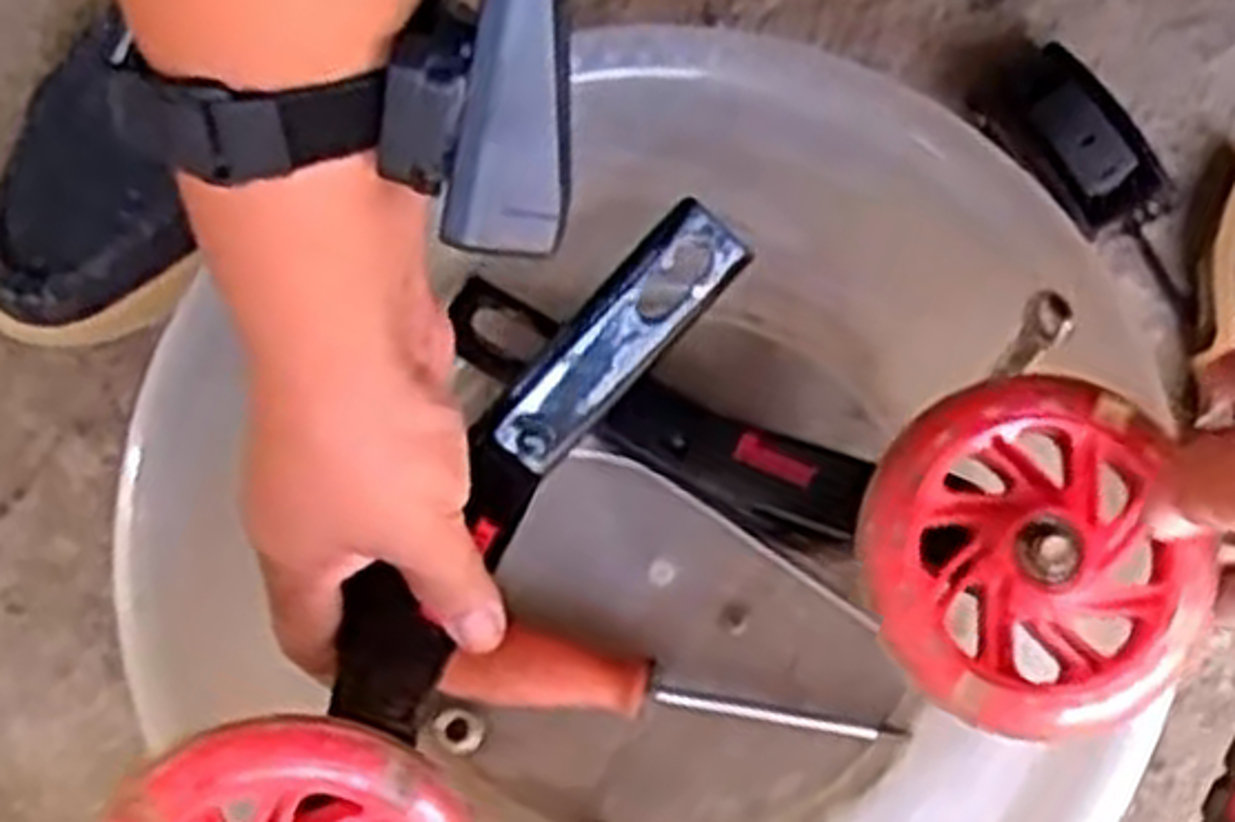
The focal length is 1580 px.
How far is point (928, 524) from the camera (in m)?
0.504
